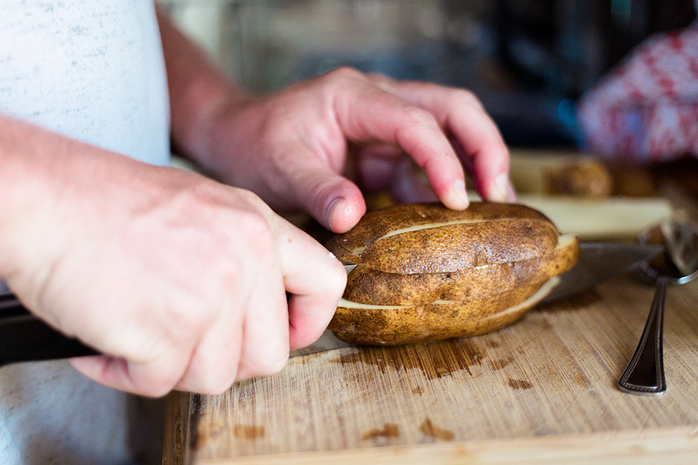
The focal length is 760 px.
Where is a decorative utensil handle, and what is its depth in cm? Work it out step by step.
Location: (648, 352)
Edge pixels: (639, 394), (663, 276)
Apparent span = √((663 - 639)² + (394 - 276)²) = 120 px
Physical span ≈ 5.3 cm
Depth = focal length × physical span / apparent span = 760 × 5.3 / 120 = 33.6 cm
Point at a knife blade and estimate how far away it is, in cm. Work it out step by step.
Location: (600, 265)
Edge pixels: (541, 301), (660, 246)
Apparent span = √((660 - 541)² + (301 - 246)²) = 131 px
Physical span ≈ 6.9 cm
Depth = focal length × physical span / apparent span = 760 × 6.9 / 131 = 40.0 cm
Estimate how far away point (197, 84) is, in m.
0.489
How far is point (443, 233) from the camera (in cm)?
34.1
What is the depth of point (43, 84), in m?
0.316
